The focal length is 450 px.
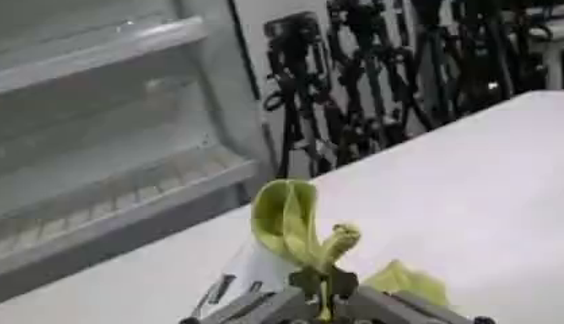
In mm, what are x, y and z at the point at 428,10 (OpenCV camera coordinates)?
(490, -507, 1481)

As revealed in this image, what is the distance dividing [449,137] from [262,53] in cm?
105.0

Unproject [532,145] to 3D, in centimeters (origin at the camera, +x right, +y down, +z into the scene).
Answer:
(35.0, -2.4, 61.0)

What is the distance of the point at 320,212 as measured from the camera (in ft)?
1.930

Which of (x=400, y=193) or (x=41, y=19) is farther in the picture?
(x=41, y=19)

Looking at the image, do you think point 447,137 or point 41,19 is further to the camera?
point 41,19

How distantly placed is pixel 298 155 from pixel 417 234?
1113 millimetres

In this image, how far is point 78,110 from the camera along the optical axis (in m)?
1.318

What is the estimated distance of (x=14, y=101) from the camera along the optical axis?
1.256 m

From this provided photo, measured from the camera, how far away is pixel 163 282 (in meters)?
0.522

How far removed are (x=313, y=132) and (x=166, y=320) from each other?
0.917 metres

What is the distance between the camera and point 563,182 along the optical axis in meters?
0.483

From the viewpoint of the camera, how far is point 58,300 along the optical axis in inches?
21.84

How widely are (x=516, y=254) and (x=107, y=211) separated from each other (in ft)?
3.118

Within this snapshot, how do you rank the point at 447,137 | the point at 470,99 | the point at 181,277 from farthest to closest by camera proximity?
1. the point at 470,99
2. the point at 447,137
3. the point at 181,277

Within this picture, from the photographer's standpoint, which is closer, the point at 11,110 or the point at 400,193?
the point at 400,193

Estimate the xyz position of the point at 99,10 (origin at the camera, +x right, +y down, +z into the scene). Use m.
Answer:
(-0.538, -0.447, 1.333)

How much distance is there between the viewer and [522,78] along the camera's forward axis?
151.6 cm

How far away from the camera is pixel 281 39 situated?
1304 mm

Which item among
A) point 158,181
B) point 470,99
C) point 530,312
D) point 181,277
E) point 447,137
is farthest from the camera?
point 470,99

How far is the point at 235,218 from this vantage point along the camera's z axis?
657 mm

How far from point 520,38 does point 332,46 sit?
0.674m

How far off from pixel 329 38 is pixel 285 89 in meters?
0.207
